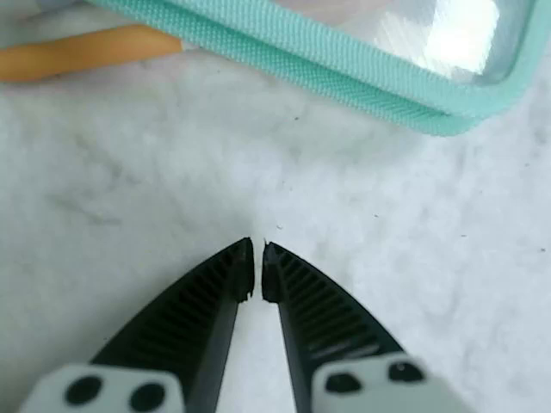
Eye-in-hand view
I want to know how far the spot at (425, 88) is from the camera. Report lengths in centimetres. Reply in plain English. It's 14.2cm away.
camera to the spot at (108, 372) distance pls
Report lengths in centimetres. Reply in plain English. 7.5cm or so.
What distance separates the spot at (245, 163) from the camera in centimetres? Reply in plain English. I'd estimate 16.4cm.
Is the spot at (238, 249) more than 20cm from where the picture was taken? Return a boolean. False
